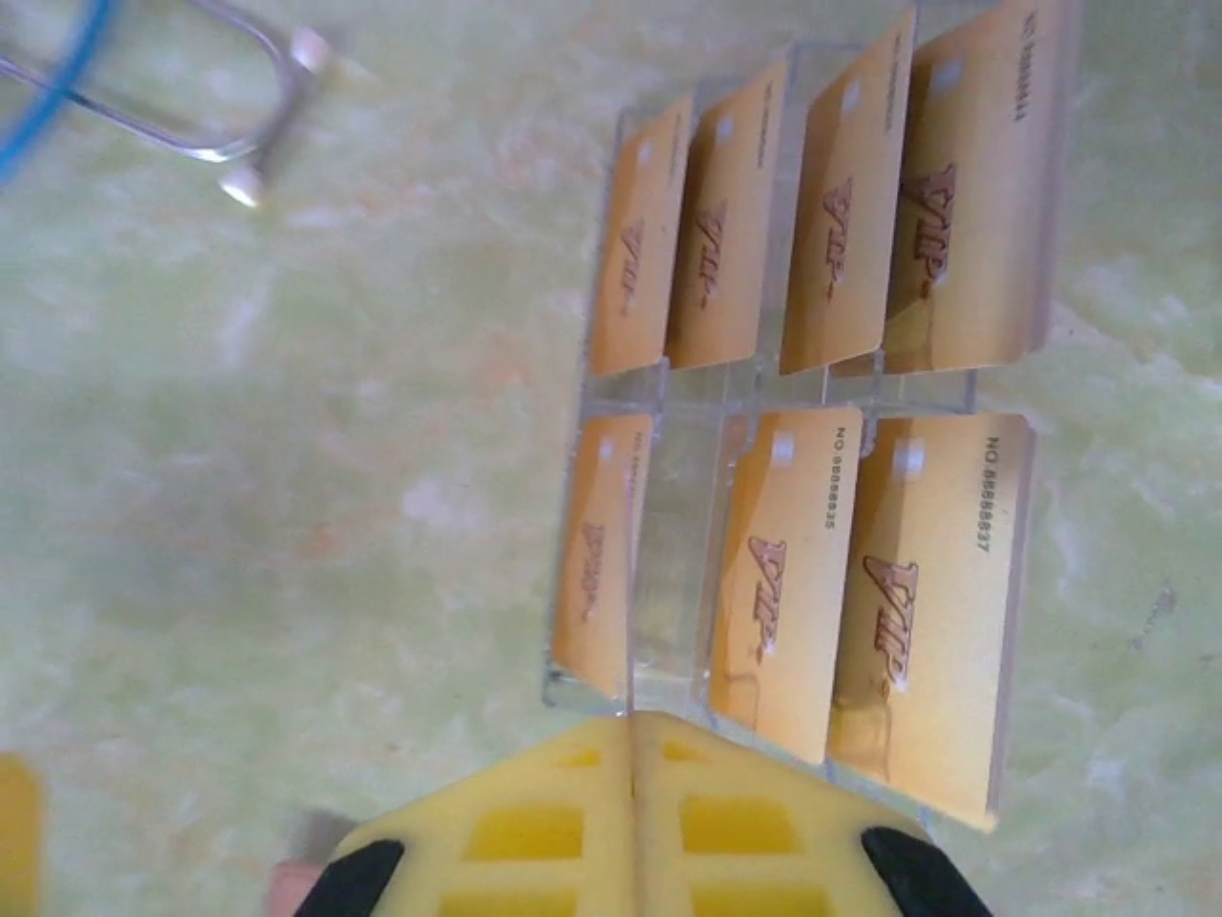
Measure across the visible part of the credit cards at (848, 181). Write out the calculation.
True span ≈ 8.4 cm
Edge pixels: (829, 365), (863, 49)
Span in the image = √((863 − 829)² + (365 − 49)²) = 318 px
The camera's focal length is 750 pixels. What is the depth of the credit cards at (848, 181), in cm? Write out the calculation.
Distance = focal length × true span ÷ span in the image = 750 × 8.4 ÷ 318 = 19.8 cm
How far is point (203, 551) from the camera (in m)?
0.276
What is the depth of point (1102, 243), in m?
0.270
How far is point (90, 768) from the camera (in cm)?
27.3
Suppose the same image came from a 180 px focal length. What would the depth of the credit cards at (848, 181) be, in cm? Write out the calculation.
Distance = focal length × true span ÷ span in the image = 180 × 8.4 ÷ 318 = 4.8 cm
